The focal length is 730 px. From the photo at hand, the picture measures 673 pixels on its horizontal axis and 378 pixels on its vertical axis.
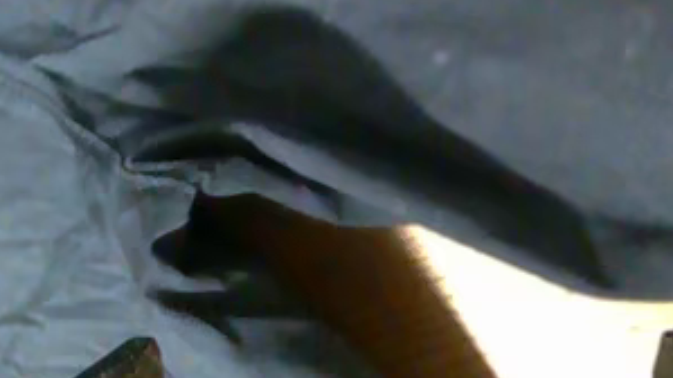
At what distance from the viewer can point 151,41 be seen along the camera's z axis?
0.741 ft

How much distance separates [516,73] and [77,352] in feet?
0.570

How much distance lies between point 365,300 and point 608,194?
3.09 inches

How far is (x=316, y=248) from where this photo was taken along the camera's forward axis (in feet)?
0.742

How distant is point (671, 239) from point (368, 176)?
0.282 feet

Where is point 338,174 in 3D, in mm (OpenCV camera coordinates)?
(1, -5, 212)

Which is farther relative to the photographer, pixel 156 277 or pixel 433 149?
pixel 156 277

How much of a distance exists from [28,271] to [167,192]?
64 millimetres

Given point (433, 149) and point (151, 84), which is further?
point (151, 84)

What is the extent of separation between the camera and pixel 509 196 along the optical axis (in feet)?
0.670

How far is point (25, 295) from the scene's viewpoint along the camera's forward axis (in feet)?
0.861

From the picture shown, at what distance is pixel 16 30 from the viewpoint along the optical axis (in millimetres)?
237

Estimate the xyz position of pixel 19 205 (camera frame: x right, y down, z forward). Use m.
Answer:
(-0.105, 0.005, 0.255)

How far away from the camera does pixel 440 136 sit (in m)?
0.207

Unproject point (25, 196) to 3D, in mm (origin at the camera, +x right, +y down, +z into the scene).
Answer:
(-102, 2, 253)

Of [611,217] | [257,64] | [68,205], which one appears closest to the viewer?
[611,217]

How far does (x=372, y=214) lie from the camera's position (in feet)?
0.705

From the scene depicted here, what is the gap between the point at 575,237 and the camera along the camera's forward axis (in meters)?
0.201

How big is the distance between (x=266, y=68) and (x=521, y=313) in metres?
0.104

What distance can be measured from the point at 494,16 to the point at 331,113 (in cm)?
5.5

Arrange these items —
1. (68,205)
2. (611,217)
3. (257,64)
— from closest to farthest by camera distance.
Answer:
(611,217) → (257,64) → (68,205)

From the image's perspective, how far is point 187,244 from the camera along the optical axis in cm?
23.4
